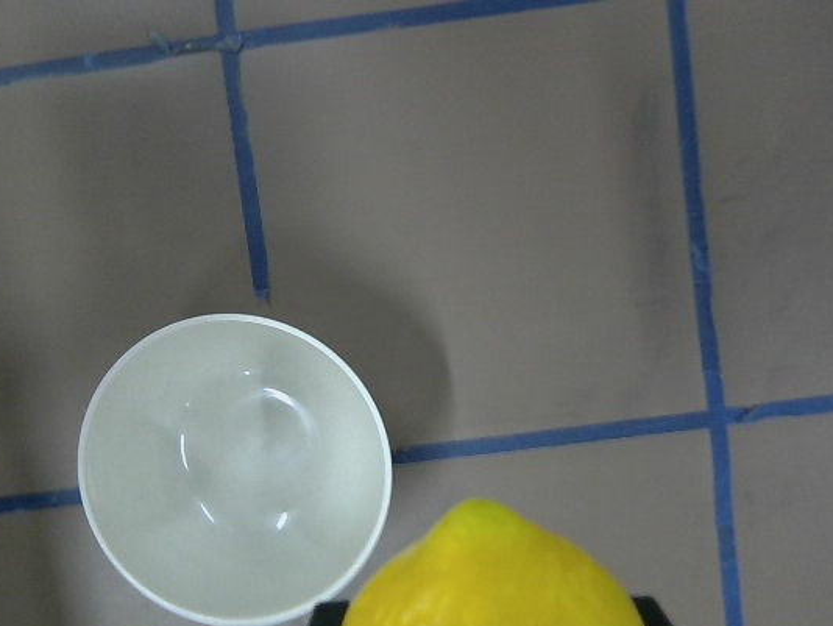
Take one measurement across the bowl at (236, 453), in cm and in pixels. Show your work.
Physical size ≈ 15.1 cm
Opposite edges: (78, 470), (390, 470)
Size in pixels = 390 − 78 = 312 px
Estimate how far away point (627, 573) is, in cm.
42.0
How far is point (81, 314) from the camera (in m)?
0.41
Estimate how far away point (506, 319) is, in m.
0.41
